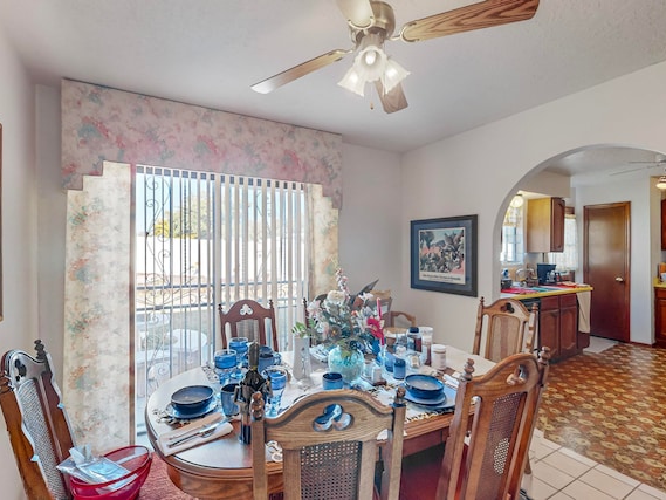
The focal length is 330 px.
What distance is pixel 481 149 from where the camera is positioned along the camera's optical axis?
3.13 meters

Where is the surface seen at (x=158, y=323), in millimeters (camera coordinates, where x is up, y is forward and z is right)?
(-598, 2708, -1414)

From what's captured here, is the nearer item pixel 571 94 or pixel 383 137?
pixel 571 94

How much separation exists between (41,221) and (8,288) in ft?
2.51

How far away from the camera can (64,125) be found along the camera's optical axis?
7.53 ft

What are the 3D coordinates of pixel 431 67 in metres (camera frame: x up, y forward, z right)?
(1.15, 2.11, 0.62)

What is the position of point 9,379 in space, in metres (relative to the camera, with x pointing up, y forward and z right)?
(-0.38, 0.98, -0.95)

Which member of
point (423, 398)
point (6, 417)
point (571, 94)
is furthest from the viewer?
point (571, 94)

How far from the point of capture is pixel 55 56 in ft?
6.60

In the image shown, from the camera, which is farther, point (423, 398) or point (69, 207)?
point (69, 207)

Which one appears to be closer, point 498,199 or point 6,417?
point 6,417

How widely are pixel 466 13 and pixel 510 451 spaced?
156cm

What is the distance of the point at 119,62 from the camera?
6.84 ft

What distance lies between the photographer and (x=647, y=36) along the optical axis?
1799 mm

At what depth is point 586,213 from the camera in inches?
222

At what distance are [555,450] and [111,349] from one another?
3.31m

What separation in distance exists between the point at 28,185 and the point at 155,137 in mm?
856

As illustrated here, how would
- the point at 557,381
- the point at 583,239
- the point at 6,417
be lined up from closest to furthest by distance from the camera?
the point at 6,417 → the point at 557,381 → the point at 583,239

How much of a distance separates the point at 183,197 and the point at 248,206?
55 cm

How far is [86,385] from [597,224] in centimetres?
699

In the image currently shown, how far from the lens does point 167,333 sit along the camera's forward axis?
2.74 m

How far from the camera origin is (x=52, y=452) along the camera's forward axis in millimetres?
1216

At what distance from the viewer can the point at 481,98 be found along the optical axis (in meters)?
2.56
